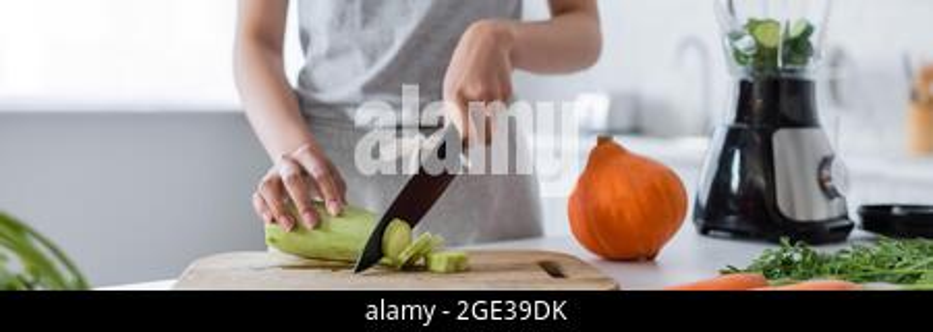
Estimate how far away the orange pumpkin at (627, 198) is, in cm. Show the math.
Edges: (575, 182), (676, 233)
Physical size ≈ 10.2 cm
Size in pixels = √((676 - 575)² + (233 - 182)²) = 113 px
Focal length ≈ 1110 px
Depth = focal length · physical size / size in pixels = 1110 · 10.2 / 113 = 100.2 cm
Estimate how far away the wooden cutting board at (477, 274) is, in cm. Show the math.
Edges: (187, 268), (597, 268)
Physical size ≈ 33.8 cm
Size in pixels = 597 - 187 = 410 px
Depth = focal length · physical size / size in pixels = 1110 · 33.8 / 410 = 91.5 cm
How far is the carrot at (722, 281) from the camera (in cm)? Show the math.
Edges: (664, 288), (767, 281)
Physical size ≈ 7.1 cm
Size in pixels = √((767 - 664)² + (288 - 281)²) = 103 px
Depth = focal length · physical size / size in pixels = 1110 · 7.1 / 103 = 76.5 cm
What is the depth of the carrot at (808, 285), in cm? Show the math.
Edges: (755, 288), (861, 288)
Physical size ≈ 6.7 cm
Size in pixels = 861 - 755 = 106 px
Depth = focal length · physical size / size in pixels = 1110 · 6.7 / 106 = 70.2 cm
